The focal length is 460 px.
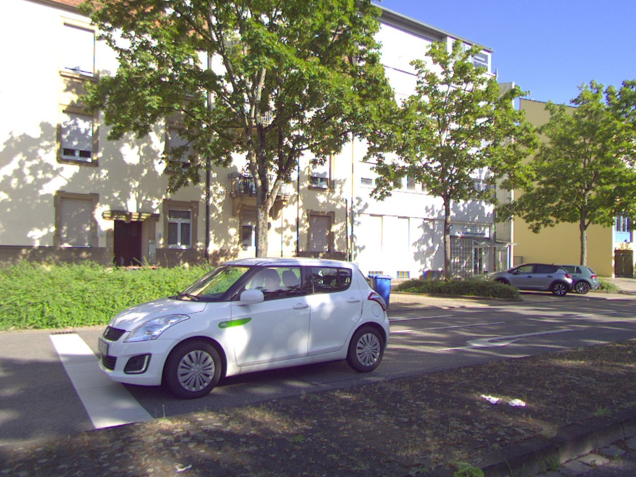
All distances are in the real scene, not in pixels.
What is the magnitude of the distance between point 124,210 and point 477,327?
14.9m

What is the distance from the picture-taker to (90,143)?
1866 centimetres

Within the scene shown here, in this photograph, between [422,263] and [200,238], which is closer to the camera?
[200,238]

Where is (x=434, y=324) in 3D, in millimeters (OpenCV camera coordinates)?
(2650, 1909, 10767)

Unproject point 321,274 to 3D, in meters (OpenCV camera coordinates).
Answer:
(0.04, 0.52, 6.95)

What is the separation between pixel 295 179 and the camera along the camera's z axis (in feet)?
79.8

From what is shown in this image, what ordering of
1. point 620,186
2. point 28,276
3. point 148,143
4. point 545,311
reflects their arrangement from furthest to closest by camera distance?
point 620,186 → point 148,143 → point 545,311 → point 28,276

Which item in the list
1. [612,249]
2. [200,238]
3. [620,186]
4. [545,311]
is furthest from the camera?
[612,249]

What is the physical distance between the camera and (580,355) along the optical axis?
6.47 metres

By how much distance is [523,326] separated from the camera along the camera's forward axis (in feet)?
34.8

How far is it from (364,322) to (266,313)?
5.62 ft

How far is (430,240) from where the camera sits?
3066 cm

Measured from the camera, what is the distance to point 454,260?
3227 centimetres

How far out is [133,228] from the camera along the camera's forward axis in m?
21.5

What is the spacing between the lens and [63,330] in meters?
9.32

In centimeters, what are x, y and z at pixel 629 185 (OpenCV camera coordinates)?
(1586, -256, 2491)

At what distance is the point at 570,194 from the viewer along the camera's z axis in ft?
97.3

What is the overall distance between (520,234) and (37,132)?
154 feet

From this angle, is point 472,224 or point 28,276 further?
point 472,224

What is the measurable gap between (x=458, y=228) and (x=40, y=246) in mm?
25512

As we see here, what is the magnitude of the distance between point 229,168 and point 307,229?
554cm

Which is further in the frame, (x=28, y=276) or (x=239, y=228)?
(x=239, y=228)

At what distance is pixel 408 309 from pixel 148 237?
11853 mm
